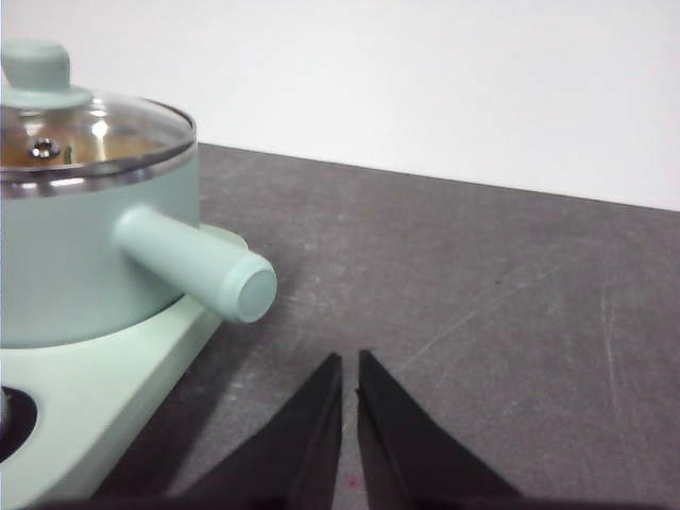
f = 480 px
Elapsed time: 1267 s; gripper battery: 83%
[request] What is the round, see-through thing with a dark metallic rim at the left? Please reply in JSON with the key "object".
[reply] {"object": "glass lid"}
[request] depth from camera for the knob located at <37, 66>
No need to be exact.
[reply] 0.24 m
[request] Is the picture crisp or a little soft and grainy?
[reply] A little soft and grainy
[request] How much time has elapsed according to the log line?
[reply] The elapsed time is 1267 seconds.
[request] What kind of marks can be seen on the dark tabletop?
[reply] Faint pale scratches or lines
